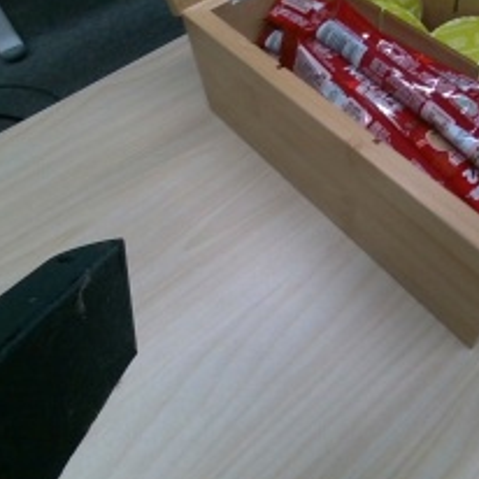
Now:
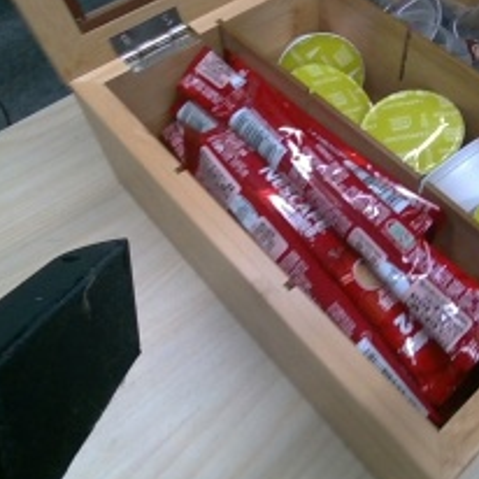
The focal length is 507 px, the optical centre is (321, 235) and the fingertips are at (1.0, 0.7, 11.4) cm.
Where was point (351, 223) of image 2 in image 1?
[424, 99]
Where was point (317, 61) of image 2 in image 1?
out of view
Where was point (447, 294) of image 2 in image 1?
out of view
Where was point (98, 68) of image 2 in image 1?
[204, 0]
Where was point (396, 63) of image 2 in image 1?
out of view
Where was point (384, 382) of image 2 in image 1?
[458, 206]
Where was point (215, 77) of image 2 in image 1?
[299, 5]
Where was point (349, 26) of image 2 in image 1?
out of view
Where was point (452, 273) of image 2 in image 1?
out of view
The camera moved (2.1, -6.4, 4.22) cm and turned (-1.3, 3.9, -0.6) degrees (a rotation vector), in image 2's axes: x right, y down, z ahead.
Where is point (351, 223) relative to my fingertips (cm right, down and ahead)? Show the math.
In image 1: (424, 99)
Lens distortion: small
Without the rotation = (424, 99) rotated by (1.3, -3.9, 0.6) degrees = (390, 89)
Shift in y = 89 - 223 = -134 px
Pixels from centre = 89 - 235 = -146 px
Depth = (focal length * move down - pixels from centre * move ahead) / shift = (507 * (-6.4) - (-146) * 4.22) / (-134) = (-3244.8 - (-616.12)) / (-134) = -2628.68 / (-134) = 19.6 cm
Right of the camera = (x - centre x) * depth / focal length = (351 - 321) * 19.6 / 507 = 1.2 cm
Down from the camera = (y - centre y) * depth / focal length = (223 - 235) * 19.6 / 507 = -0.5 cm
Offset = (right, down, depth) - fingertips = (1.2, -0.5, 19.6) - (1.0, 0.7, 11.4) = (0.2, -1.2, 8.2) cm
Between the fingers? no
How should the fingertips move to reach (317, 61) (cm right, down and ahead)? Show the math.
In image 1: out of view, so can't triangulate
Estimated depth: about 28.4 cm
Right of the camera = (x - centre x) * depth / focal length = (317 - 321) * 28.4 / 507 = -0.2 cm
Down from the camera = (y - centre y) * depth / focal length = (61 - 235) * 28.4 / 507 = -9.7 cm
Offset = (right, down, depth) - fingertips = (-0.2, -9.7, 28.4) - (1.0, 0.7, 11.4) = (-1.2, -10.4, 17.0) cm
Between the fingers? no
